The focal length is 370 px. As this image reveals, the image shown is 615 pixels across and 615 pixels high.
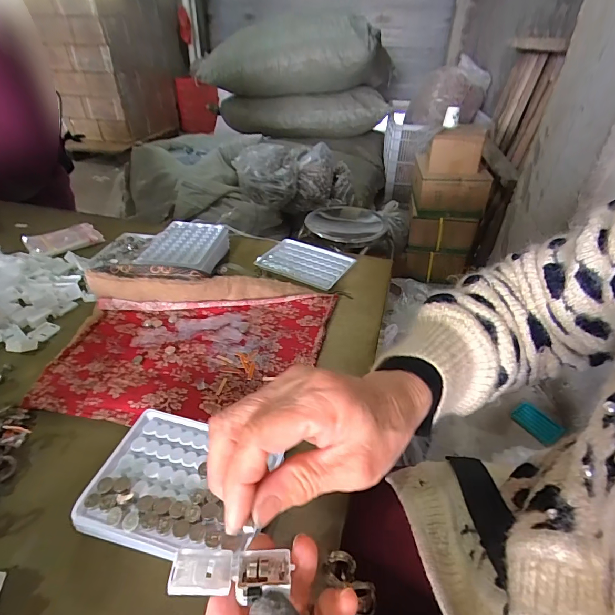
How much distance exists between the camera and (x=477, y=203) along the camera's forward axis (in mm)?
1634

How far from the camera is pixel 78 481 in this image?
300 millimetres

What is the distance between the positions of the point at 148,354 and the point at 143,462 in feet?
0.46

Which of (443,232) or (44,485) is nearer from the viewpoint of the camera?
(44,485)

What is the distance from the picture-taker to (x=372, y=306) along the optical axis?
1.607 feet

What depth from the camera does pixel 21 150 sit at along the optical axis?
1038mm

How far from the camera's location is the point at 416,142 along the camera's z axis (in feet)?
8.25

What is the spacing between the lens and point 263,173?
5.217 ft

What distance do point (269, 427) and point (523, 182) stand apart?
148.1 cm

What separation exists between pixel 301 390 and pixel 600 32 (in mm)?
1470

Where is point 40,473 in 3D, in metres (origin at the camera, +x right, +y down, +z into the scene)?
(-0.221, 0.138, 0.306)

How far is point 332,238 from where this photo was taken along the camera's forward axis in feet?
3.93

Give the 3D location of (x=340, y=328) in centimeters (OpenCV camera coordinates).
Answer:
(4.0, 2.6, 45.5)

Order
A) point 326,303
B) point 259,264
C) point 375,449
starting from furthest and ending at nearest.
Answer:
point 259,264
point 326,303
point 375,449

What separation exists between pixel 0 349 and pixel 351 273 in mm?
440

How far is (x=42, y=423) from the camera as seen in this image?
0.34 meters

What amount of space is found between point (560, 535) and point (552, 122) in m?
1.34

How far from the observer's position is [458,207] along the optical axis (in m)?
1.63

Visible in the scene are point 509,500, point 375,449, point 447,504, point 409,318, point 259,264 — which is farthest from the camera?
point 409,318

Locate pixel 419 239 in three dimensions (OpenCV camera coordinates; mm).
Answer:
(541, -328, 1785)

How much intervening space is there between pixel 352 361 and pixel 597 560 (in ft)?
0.86

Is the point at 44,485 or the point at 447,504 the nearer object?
the point at 44,485

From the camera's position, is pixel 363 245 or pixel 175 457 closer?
pixel 175 457
